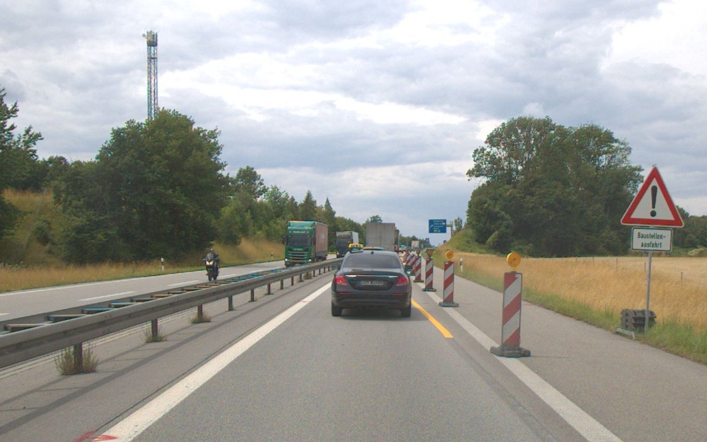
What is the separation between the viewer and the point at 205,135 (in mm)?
80761

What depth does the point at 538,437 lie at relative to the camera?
7.10 m

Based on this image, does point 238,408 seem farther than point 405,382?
No

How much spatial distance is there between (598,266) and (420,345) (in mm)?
42623

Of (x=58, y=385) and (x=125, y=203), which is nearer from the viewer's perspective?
(x=58, y=385)

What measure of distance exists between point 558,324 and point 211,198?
210 feet

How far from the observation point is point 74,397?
9.39 meters

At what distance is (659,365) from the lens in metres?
11.7

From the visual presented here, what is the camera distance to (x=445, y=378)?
10.4 meters

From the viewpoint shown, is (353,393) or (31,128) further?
(31,128)

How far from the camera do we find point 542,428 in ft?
24.3

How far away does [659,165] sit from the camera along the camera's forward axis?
15.5 metres

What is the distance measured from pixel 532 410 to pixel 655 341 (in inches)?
276

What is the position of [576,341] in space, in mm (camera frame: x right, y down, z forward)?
(3817, 1969, 14629)

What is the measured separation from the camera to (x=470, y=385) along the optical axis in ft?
32.2

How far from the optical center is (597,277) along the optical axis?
46.0 metres

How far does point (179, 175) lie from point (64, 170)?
9.76 m

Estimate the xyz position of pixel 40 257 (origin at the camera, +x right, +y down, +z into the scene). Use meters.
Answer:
(-25.51, 2.86, 71.77)

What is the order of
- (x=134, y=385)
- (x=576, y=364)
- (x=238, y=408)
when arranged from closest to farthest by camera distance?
(x=238, y=408)
(x=134, y=385)
(x=576, y=364)

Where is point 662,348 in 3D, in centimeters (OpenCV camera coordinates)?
(496, 195, 1370)

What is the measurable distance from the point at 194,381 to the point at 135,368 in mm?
1946

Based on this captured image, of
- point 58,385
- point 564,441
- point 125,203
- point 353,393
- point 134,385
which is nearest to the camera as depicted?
point 564,441

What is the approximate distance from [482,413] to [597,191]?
8.43 m
